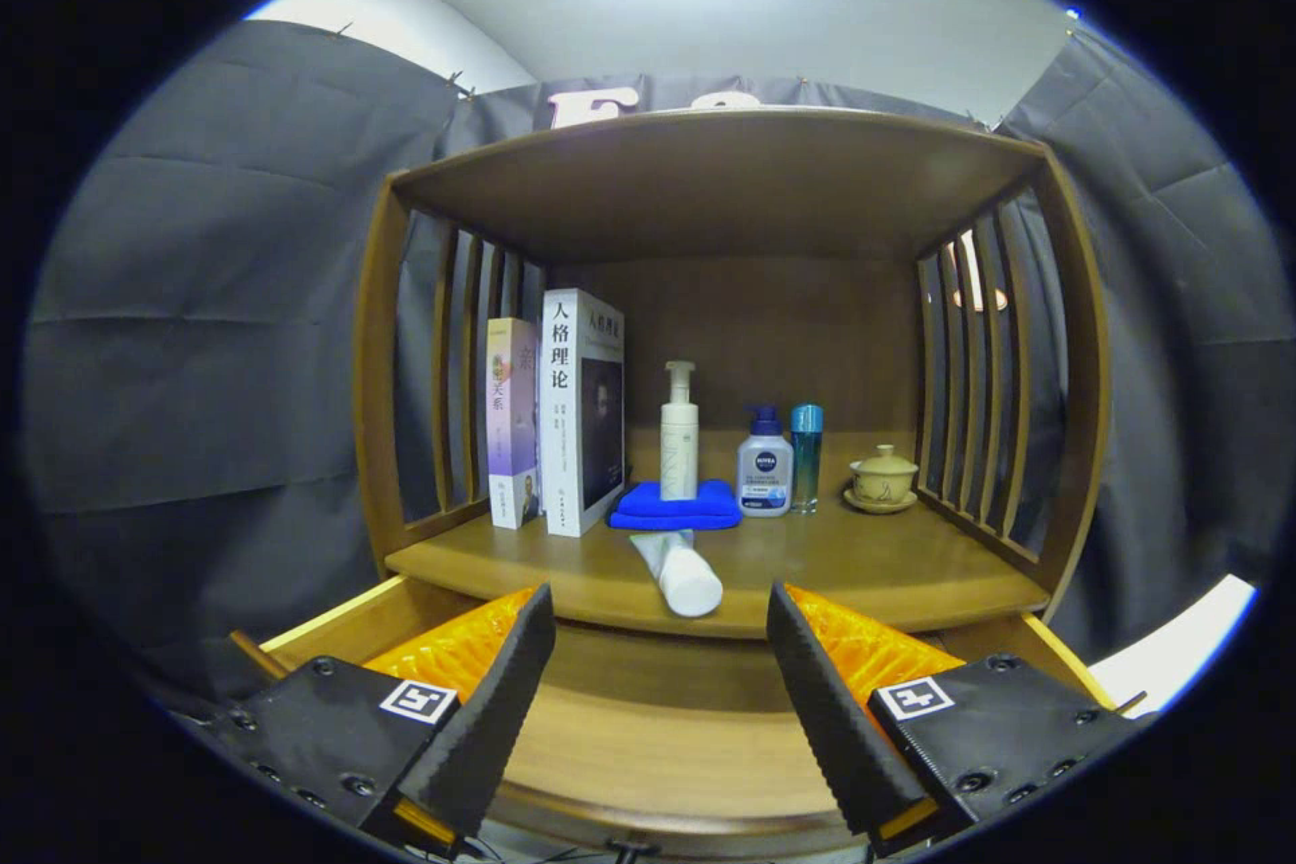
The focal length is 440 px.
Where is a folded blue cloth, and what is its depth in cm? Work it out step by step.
Pixel: (678, 513)
Opposite edges: (615, 507), (736, 505)
Size in pixels = sqrt((736 - 615)^2 + (507 - 505)^2) = 121 px
Physical size: about 12.3 cm
Distance from the camera = focal length * physical size / size in pixels = 440 * 12.3 / 121 = 44.7 cm
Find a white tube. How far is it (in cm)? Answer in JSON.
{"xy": [684, 575], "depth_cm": 25.6}
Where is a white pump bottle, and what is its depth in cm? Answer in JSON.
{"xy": [678, 436], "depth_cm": 48.9}
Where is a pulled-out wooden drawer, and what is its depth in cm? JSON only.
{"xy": [658, 737], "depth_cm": 23.3}
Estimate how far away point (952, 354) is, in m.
0.429
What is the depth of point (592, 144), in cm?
27.8
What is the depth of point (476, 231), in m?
0.421
